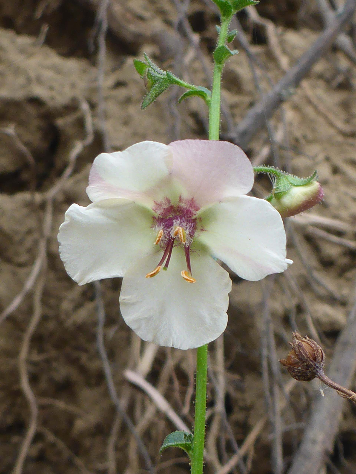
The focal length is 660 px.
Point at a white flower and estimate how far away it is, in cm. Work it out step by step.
Location: (174, 234)
Edges: (62, 225), (284, 246)
Size in pixels = √((284 - 62)² + (246 - 225)²) = 223 px
Physical size ≈ 3.0 cm
Depth = focal length × physical size / size in pixels = 660 × 3.0 / 223 = 8.9 cm
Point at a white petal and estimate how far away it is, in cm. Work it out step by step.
Location: (176, 301)
Edges: (120, 302), (228, 300)
Size in pixels = √((228 - 120)² + (302 - 300)²) = 108 px
Physical size ≈ 1.4 cm
Depth = focal length × physical size / size in pixels = 660 × 1.4 / 108 = 8.6 cm
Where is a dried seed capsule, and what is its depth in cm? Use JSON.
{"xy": [304, 359], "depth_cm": 8.2}
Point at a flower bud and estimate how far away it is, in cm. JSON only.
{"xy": [298, 199], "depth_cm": 8.9}
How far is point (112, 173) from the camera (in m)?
0.085
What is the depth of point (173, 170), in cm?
8.6
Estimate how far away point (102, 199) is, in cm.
8.7
